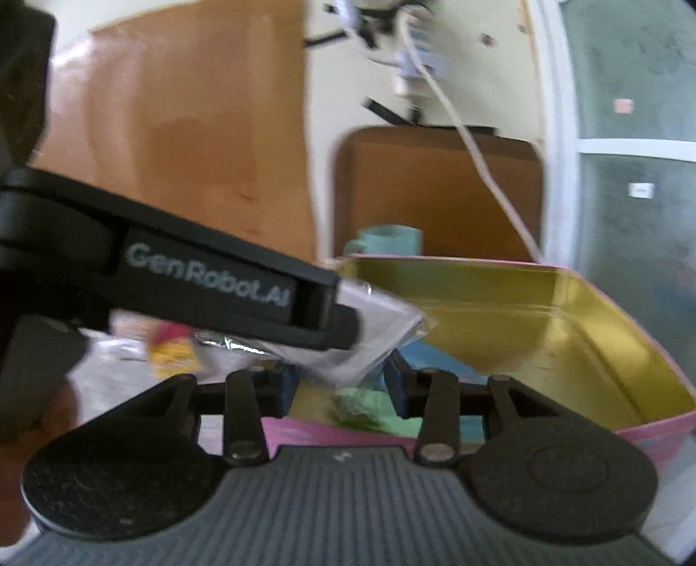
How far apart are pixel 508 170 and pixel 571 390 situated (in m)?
0.360

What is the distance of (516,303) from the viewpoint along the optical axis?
385 mm

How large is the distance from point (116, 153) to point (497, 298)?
0.646 metres

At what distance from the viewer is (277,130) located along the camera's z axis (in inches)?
17.61

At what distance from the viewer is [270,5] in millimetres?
368

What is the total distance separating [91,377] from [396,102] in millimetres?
545

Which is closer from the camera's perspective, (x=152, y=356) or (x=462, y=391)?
(x=462, y=391)

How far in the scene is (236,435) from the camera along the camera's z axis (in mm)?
61

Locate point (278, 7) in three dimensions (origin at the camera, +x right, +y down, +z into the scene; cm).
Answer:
(-9.7, -43.1, 37.1)

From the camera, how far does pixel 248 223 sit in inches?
19.47

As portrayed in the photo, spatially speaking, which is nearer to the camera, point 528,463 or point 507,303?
point 528,463

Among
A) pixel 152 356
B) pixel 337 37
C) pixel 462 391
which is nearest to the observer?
pixel 462 391

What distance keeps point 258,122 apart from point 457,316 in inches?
15.58

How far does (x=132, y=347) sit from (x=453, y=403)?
1.117ft

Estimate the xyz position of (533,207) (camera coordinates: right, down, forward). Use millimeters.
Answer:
(331, -123, 475)

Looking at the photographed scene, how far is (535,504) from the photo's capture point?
3.6 centimetres

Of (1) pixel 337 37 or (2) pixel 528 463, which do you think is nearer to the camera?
(2) pixel 528 463

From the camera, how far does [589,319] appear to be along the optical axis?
0.920ft

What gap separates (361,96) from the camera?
436mm

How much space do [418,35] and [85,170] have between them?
0.615 m

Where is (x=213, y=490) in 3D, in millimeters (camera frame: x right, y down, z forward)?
(-22, 36, 44)

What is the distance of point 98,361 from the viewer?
29.4 centimetres

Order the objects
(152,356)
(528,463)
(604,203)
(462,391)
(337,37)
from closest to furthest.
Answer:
(528,463) < (462,391) < (152,356) < (604,203) < (337,37)
